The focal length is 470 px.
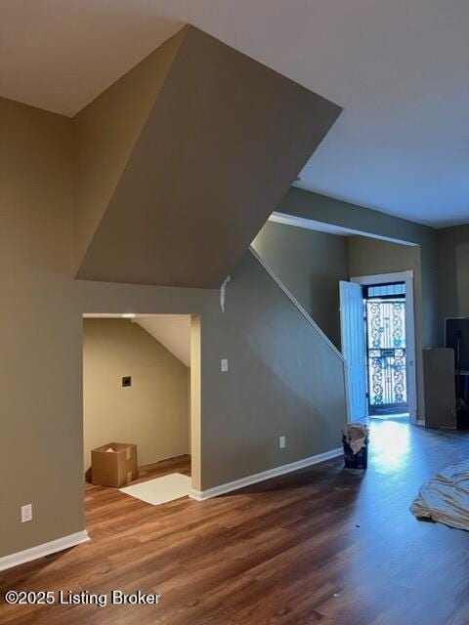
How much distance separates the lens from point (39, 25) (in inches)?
87.8

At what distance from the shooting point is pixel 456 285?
23.0ft

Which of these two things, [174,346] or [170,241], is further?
[174,346]

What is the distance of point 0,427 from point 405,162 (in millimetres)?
3915

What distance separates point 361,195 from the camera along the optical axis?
533 centimetres

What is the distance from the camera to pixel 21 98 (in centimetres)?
294

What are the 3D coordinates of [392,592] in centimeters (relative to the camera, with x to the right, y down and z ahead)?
(86, 152, 254)

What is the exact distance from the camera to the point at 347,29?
231 centimetres

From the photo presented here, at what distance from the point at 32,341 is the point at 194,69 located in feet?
6.35

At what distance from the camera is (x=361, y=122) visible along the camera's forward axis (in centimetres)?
342

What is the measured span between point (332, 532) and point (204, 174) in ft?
8.64

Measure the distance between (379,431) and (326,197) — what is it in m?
3.35

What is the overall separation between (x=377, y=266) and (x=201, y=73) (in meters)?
5.49

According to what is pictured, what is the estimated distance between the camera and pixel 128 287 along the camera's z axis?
357cm

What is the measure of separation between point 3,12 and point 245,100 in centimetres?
127

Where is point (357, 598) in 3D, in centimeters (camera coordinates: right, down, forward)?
(65, 152, 249)

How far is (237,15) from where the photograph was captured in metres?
2.17

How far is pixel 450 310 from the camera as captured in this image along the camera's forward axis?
709 centimetres

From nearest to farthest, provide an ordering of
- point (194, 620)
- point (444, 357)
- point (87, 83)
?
point (194, 620) → point (87, 83) → point (444, 357)

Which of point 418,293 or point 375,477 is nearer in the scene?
point 375,477

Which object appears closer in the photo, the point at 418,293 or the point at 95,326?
the point at 95,326

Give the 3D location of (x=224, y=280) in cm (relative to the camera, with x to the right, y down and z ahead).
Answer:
(-9, -28, 416)

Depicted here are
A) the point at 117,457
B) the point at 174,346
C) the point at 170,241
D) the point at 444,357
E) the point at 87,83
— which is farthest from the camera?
the point at 444,357
